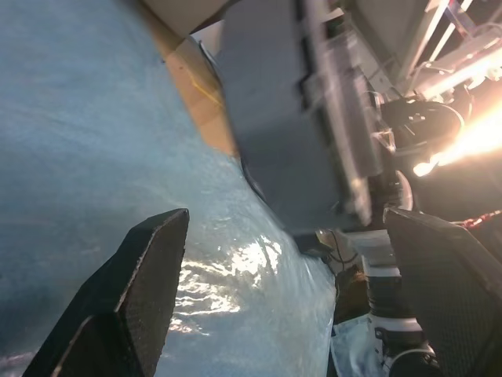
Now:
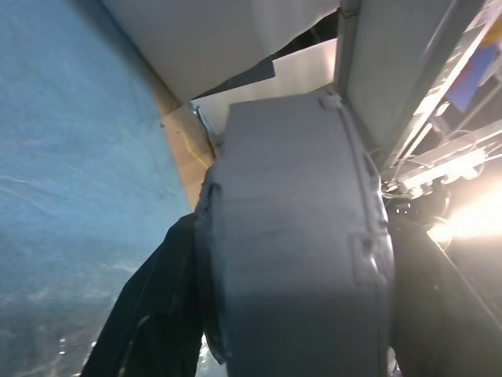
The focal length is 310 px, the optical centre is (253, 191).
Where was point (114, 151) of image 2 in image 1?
[119, 87]
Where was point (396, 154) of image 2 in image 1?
[411, 61]
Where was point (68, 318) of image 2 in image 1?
[100, 222]
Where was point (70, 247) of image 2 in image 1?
[92, 168]
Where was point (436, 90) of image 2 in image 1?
out of view
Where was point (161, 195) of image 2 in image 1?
[173, 129]
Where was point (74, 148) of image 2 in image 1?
[80, 85]
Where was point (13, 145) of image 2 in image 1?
[24, 81]
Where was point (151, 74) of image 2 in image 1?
[148, 12]
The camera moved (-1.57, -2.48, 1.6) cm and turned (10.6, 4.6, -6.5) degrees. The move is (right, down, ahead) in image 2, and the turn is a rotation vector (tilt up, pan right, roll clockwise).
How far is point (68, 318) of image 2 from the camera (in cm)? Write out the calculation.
Same point in image 1: (100, 222)
Lens distortion: small
Without the rotation = (100, 222) rotated by (-10.6, -4.6, 6.5) degrees = (56, 264)
Disparity in y = 264 - 318 = -54 px
Pixels from centre = 264 - 191 = 73 px
Depth = (focal length × move down - pixels from centre × move ahead) / disparity = (310 × (-2.48) - 73 × 1.6) / (-54) = (-768.8 - 116.8) / (-54) = -885.6 / (-54) = 16.4 cm
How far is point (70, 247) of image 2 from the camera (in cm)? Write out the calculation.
Same point in image 1: (92, 168)
Lens distortion: small
Without the rotation = (92, 168) rotated by (-10.6, -4.6, 6.5) degrees = (60, 205)
Disparity in y = 205 - 247 = -42 px
Pixels from centre = 205 - 191 = 14 px
Depth = (focal length × move down - pixels from centre × move ahead) / disparity = (310 × (-2.48) - 14 × 1.6) / (-42) = (-768.8 - 22.4) / (-42) = -791.2 / (-42) = 18.8 cm
